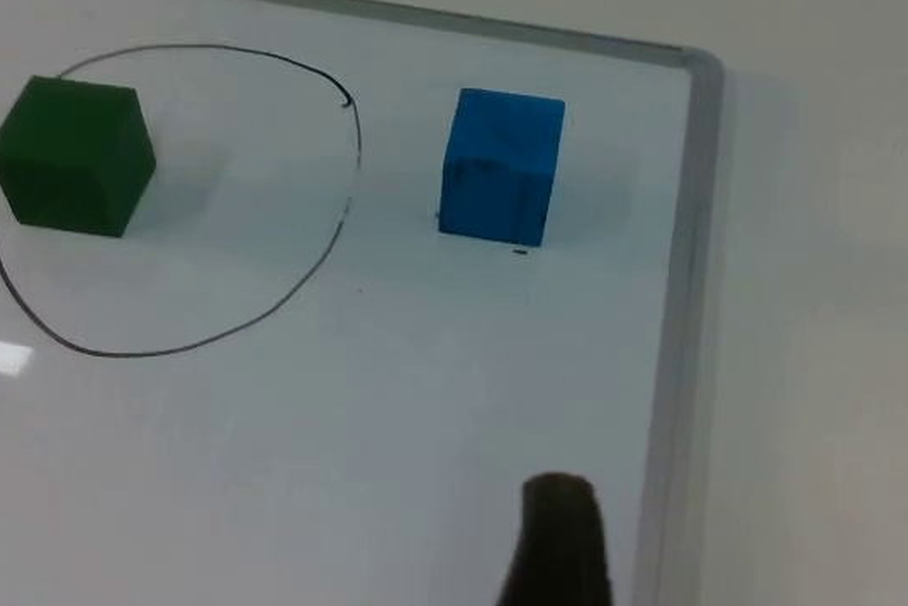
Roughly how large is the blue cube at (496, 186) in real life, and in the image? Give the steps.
Actual span ≈ 6.6 cm
Endpoints: (488, 237), (511, 93)
Span in the image = √((511 − 488)² + (237 − 93)²) = 146 px
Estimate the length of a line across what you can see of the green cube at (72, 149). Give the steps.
Actual span ≈ 6.6 cm
Endpoints: (62, 228), (81, 83)
Span in the image = √((81 − 62)² + (228 − 83)²) = 146 px
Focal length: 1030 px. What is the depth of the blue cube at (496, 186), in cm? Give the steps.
Depth = focal length × actual span / span in the image = 1030 × 6.6 / 146 = 46.6 cm
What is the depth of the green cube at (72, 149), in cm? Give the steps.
Depth = focal length × actual span / span in the image = 1030 × 6.6 / 146 = 46.6 cm
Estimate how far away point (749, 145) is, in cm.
53.5
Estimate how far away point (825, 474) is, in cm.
41.4
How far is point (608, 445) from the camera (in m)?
0.415
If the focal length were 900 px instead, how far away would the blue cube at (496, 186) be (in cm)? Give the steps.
Depth = focal length × actual span / span in the image = 900 × 6.6 / 146 = 40.7 cm
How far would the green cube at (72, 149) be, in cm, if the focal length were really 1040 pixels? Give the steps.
Depth = focal length × actual span / span in the image = 1040 × 6.6 / 146 = 47.0 cm
